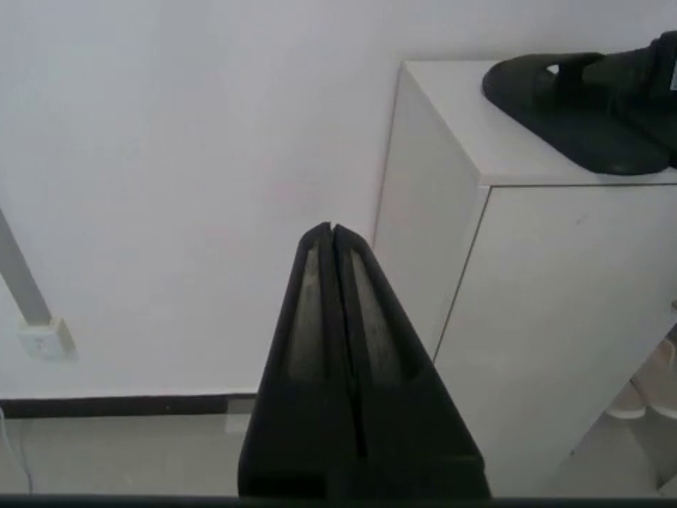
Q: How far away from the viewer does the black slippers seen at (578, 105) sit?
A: The distance between the lens and the black slippers seen at (578, 105) is 40.3 cm.
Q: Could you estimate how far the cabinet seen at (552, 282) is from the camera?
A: Looking through the camera, the cabinet seen at (552, 282) is about 41.4 cm away.
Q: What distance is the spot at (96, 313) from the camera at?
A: Seen from the camera, the spot at (96, 313) lies at a depth of 72.2 cm.
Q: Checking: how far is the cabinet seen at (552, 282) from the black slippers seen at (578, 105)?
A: Between the cabinet seen at (552, 282) and the black slippers seen at (578, 105), the distance is 15.1 cm.
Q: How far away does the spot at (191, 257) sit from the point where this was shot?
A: The depth of the spot at (191, 257) is 68.1 cm.
